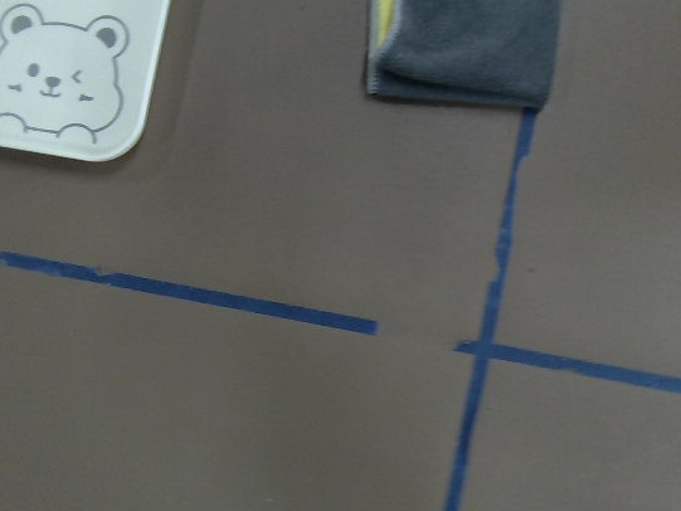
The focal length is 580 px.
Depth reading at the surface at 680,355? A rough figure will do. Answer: 38 centimeters.
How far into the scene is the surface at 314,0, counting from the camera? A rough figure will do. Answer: 41 centimeters.
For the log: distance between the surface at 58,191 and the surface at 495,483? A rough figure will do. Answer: 36 centimeters.
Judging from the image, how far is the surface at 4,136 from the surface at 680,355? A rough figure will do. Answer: 48 centimeters.
